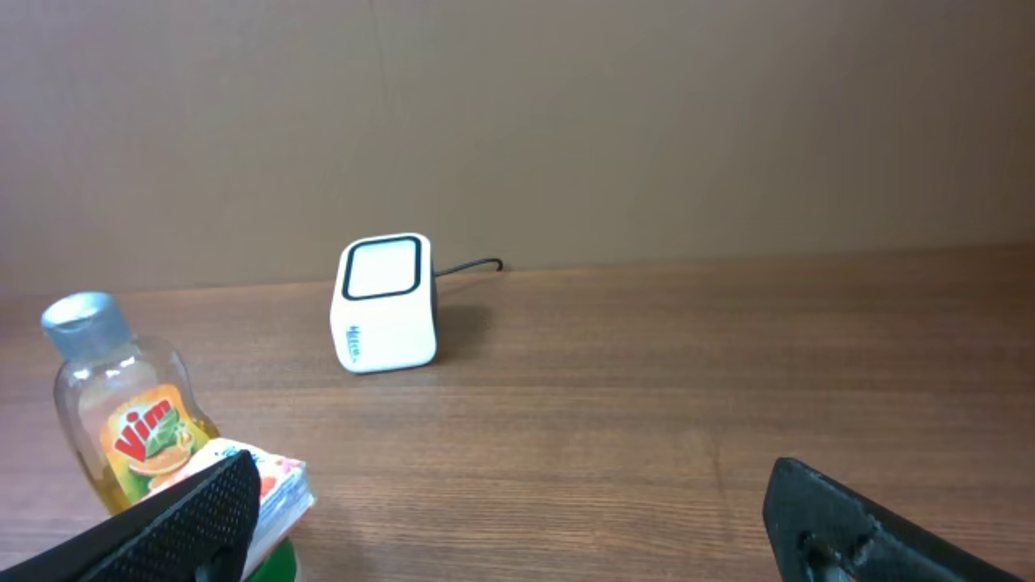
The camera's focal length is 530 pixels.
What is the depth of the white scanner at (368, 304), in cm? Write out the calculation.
Physical span: about 9.1 cm
Endpoints: (332, 308), (435, 298)
Span in the image = sqrt((435 - 332)^2 + (308 - 298)^2) = 103 px
Depth = focal length * physical span / span in the image = 530 * 9.1 / 103 = 46.8 cm
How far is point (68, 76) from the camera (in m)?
0.599
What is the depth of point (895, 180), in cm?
54.2
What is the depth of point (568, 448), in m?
0.359
